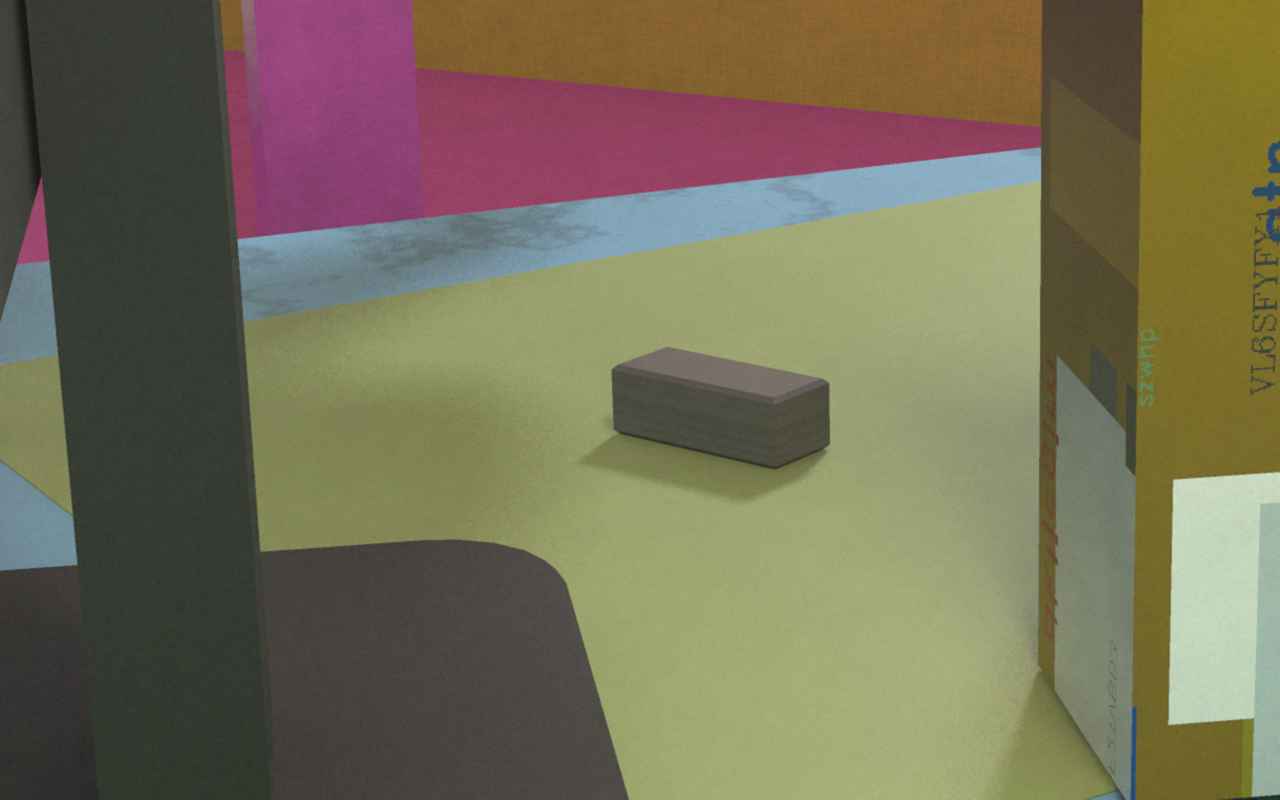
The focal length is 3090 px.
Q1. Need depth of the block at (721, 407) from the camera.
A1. 0.659 m

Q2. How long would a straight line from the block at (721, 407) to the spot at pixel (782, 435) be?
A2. 0.015 m

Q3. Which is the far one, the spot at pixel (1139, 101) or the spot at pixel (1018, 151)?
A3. the spot at pixel (1018, 151)

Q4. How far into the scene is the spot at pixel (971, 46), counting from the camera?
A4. 4.217 m

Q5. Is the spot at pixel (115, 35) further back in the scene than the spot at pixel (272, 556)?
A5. no

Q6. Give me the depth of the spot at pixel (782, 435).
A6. 0.653 m

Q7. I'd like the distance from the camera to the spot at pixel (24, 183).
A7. 0.414 m

